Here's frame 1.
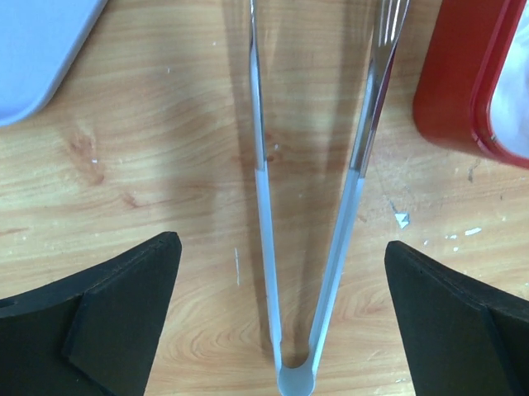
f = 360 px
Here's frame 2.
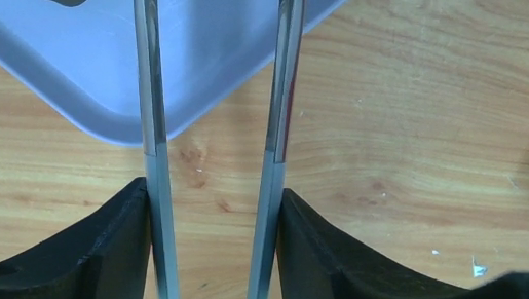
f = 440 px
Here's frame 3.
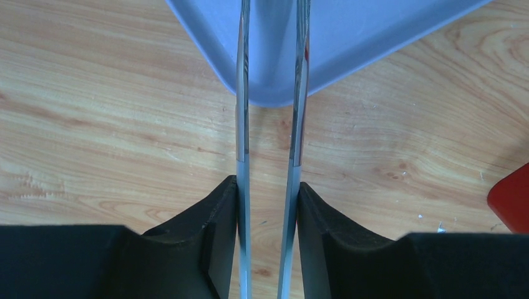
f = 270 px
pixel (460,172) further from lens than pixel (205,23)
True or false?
True.

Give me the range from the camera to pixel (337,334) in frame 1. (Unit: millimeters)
209

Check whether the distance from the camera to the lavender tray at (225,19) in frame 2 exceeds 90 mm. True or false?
True.

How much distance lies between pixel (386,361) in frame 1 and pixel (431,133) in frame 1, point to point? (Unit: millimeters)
141

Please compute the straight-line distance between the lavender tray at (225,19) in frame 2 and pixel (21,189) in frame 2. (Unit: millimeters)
153

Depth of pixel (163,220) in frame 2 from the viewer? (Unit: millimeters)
137

